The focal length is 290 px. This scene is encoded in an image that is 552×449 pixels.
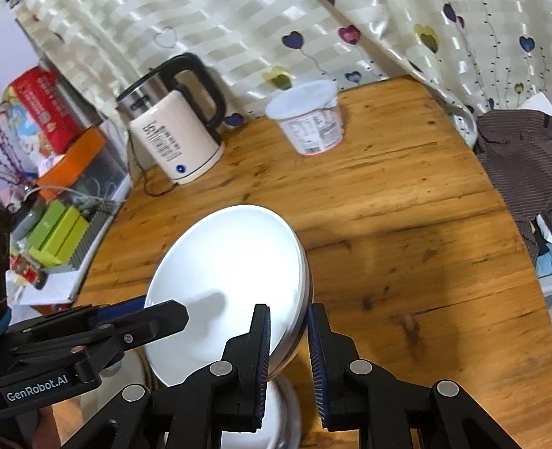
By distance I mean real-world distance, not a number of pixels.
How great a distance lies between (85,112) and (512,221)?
1089 mm

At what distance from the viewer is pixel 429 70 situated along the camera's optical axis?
1.716 feet

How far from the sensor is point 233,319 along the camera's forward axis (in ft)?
0.59

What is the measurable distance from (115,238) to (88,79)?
425mm

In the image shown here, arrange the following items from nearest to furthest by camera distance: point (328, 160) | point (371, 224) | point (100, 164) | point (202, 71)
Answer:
1. point (371, 224)
2. point (328, 160)
3. point (202, 71)
4. point (100, 164)

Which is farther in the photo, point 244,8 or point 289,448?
point 244,8

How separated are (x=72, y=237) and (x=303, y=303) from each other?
0.77 meters

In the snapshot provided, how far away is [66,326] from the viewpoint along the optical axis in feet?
0.48

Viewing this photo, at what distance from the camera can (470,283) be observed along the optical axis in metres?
0.21

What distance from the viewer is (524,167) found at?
1.426 feet

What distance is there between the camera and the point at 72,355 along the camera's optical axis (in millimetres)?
87

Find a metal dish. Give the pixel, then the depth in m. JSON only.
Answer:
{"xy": [285, 442], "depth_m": 0.162}

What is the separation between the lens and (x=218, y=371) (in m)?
0.07

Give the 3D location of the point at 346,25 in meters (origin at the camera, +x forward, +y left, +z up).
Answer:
(0.503, -0.150, 0.441)

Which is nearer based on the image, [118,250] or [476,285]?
[476,285]

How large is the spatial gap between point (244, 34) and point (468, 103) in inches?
21.69

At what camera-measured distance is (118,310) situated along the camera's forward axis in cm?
16.6

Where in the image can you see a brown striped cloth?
[540,165]

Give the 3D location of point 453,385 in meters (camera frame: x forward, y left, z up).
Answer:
(0.062, -0.052, -0.047)
